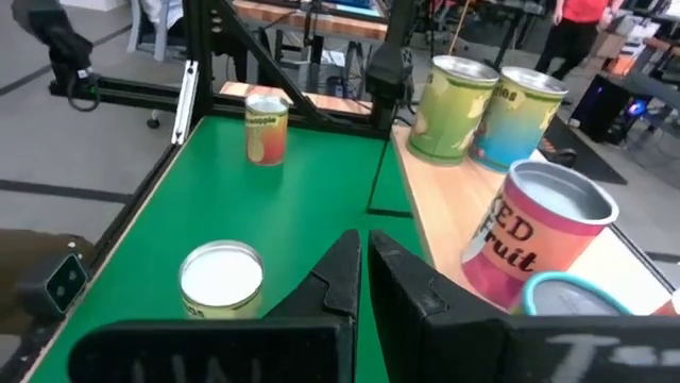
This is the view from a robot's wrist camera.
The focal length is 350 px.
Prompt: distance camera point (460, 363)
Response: 45 mm

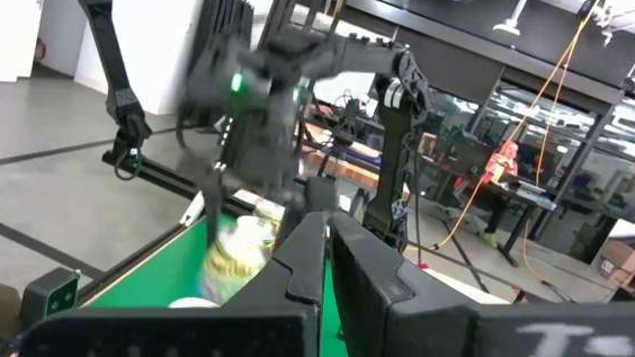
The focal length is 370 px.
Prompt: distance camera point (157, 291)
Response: 486 mm

